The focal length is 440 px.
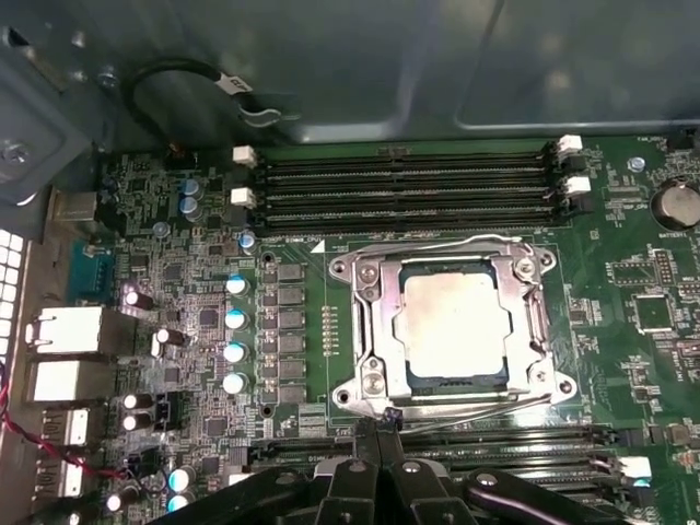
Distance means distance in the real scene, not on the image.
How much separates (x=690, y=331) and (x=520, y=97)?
0.129 m

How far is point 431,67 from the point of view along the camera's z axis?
16.8 cm

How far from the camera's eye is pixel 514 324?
18.4cm

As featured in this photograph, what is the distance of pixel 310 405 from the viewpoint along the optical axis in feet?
0.599

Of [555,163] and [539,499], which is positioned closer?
[539,499]

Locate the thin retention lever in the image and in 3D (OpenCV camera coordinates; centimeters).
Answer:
(481,238), at (6.1, -1.3, 19.8)

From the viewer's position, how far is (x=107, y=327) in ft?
0.551

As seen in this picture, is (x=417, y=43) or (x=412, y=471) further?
(x=417, y=43)

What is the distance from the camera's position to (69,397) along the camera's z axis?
0.157 m

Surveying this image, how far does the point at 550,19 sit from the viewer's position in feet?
0.480

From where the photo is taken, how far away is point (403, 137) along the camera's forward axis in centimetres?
21.3

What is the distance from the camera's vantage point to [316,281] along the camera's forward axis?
0.196m

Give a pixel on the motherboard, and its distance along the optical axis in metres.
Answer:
[197,273], 0.197 metres

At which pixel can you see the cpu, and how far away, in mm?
(454, 325), 183 mm

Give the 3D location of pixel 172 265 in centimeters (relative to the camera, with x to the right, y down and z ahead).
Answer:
(-8.1, -0.1, 19.8)

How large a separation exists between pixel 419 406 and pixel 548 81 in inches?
5.71

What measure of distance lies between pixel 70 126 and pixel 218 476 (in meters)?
0.143

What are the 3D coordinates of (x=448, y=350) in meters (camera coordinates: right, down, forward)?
(0.042, 0.034, 0.181)

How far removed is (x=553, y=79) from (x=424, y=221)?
7.8 centimetres

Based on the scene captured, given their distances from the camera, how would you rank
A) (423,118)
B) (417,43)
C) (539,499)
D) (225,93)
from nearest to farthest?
(539,499) < (417,43) < (225,93) < (423,118)
